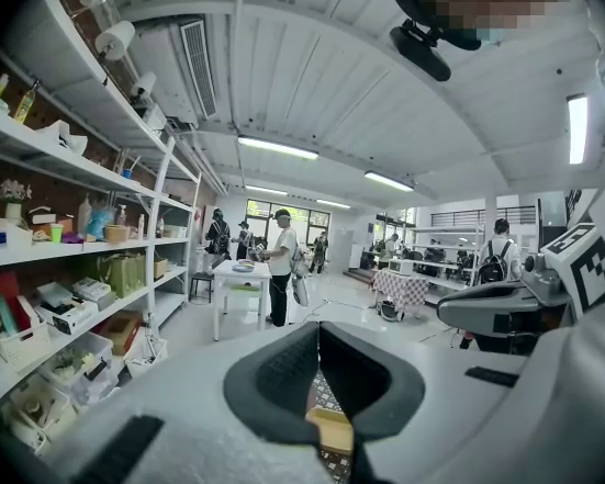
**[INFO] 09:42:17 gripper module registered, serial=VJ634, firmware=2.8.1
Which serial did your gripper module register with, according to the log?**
Serial VJ634

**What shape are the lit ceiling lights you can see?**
They are long, narrow rectangles.

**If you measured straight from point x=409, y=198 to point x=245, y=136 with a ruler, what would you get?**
4.56 m

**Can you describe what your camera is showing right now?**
It shows a bright white room with cluttered shelves on the left, several people standing around tables farther back, and grey and black gripper parts in the foreground.

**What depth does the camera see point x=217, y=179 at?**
4.19 m

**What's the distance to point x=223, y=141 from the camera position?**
2.87 m

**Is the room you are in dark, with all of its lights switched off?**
No, the room is bright and its ceiling lights are on.

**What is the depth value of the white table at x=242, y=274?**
1.64 m

